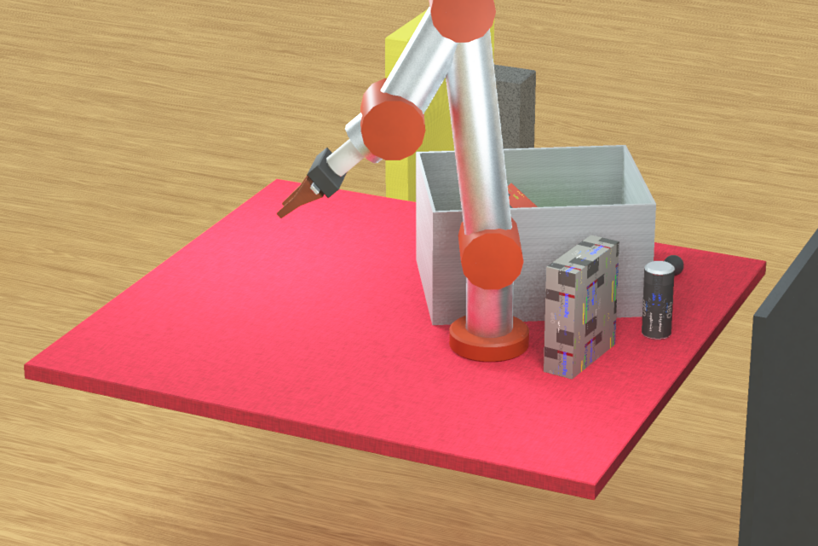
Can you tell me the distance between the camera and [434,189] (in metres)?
4.382

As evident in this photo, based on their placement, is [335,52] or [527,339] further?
[335,52]

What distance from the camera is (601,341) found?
13.249 feet

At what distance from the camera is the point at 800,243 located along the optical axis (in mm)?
6289

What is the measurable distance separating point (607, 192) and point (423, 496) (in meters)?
0.938

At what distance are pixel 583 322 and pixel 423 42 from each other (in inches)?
21.95

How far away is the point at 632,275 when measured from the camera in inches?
164.05

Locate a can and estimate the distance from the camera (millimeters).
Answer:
(658, 300), 4076 millimeters

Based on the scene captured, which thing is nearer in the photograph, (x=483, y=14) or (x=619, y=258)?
(x=483, y=14)

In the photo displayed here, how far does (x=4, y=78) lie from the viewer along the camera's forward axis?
7.553m

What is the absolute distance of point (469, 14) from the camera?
3.782 metres

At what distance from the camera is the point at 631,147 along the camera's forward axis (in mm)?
6967

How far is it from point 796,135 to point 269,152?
1.608 metres

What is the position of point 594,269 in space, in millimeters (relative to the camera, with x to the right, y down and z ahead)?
(317, -7, 3949)

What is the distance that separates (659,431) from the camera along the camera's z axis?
5.288m

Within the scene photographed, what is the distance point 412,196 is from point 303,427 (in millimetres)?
2245

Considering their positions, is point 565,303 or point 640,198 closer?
point 565,303

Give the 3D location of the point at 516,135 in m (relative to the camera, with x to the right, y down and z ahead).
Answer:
(0.271, -0.346, 5.807)
